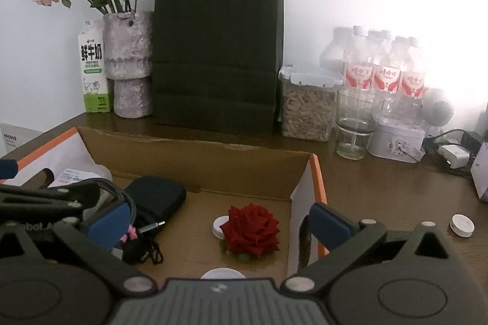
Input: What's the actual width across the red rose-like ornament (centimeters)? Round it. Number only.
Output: 6
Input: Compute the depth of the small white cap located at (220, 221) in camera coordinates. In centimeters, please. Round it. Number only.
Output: 29
